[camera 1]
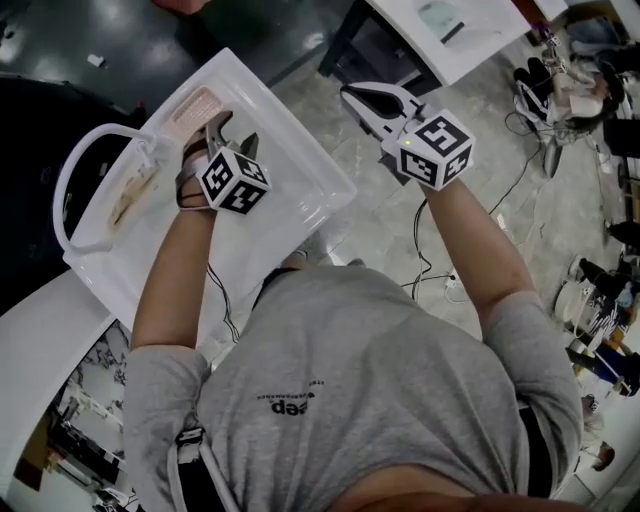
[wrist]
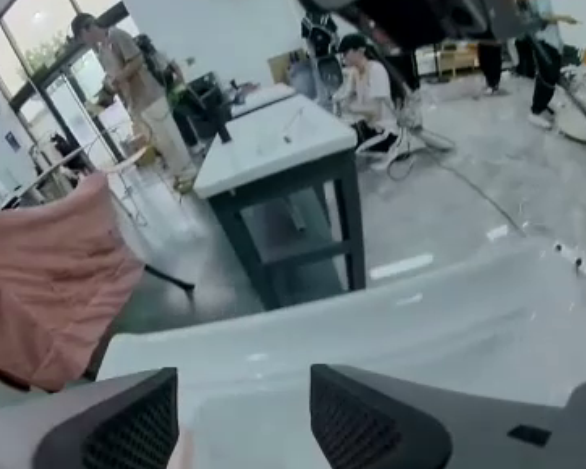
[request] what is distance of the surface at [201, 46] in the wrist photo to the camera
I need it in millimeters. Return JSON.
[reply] {"result_mm": 3241}
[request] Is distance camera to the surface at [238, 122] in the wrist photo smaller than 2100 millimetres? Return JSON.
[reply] {"result": true}
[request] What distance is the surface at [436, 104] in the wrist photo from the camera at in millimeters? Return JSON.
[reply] {"result_mm": 2886}
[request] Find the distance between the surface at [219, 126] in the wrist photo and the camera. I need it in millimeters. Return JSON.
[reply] {"result_mm": 805}
